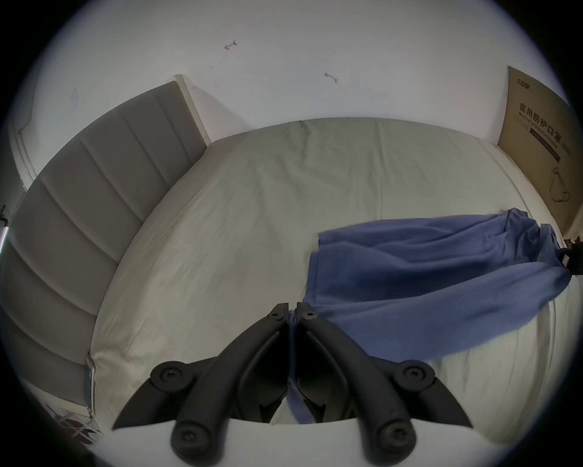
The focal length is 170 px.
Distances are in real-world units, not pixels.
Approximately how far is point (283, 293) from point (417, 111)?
31.16 inches

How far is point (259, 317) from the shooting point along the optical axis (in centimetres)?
18.1

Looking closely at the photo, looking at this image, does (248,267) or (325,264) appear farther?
(248,267)

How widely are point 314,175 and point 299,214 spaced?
0.11 metres

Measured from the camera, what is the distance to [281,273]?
0.689 feet

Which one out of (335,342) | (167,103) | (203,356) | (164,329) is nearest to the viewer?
(335,342)

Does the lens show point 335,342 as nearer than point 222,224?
Yes

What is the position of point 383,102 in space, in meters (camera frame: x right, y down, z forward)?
(0.347, -0.496, 0.467)

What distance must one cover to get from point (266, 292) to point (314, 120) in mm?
614

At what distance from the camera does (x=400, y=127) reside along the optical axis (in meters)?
0.43

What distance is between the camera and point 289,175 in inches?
13.31

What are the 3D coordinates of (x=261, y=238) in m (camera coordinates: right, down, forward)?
(-0.045, 0.006, 0.251)

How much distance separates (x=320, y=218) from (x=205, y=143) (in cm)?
70.2

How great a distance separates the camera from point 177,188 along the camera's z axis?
45.6 centimetres

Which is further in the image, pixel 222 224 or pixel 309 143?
pixel 309 143

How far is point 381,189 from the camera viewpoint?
26.5 cm

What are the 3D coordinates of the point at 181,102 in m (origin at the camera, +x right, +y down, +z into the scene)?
(-0.441, -0.526, 0.463)

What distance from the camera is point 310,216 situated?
0.845 feet

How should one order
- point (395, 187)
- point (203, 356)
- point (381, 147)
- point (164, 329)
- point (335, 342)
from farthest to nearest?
point (381, 147)
point (395, 187)
point (164, 329)
point (203, 356)
point (335, 342)

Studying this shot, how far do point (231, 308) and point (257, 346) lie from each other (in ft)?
0.49

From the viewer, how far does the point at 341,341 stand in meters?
0.07

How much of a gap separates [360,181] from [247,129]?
23.56 inches

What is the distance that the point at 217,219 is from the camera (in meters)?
0.30
